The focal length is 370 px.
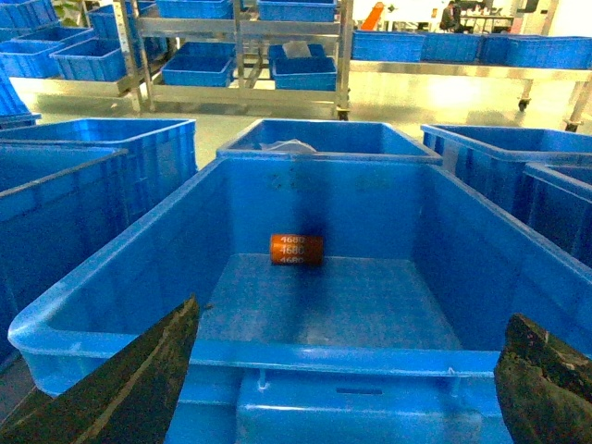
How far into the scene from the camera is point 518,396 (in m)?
0.086

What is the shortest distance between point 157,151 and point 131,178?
140mm

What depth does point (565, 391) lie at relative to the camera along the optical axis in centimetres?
7.3

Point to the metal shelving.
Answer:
(241, 28)

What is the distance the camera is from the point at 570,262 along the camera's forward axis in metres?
0.250

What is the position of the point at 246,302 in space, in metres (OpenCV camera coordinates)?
(-0.072, 0.092, 0.473)

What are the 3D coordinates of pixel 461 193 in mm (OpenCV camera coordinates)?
(176, -41, 414)

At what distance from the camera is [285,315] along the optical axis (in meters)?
0.453

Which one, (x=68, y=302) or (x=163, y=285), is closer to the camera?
(x=68, y=302)

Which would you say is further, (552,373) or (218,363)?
(218,363)

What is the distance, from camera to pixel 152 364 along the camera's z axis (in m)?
0.076

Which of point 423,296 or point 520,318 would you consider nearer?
point 520,318

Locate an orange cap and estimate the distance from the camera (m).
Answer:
(296, 248), 0.539 m

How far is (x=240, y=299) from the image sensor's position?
0.481 meters

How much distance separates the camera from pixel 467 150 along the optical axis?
2.306 ft

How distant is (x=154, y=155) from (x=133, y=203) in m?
0.144

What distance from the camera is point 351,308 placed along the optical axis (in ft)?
1.545

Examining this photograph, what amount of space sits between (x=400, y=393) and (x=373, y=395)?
12 mm

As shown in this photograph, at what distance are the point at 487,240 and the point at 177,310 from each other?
325 millimetres
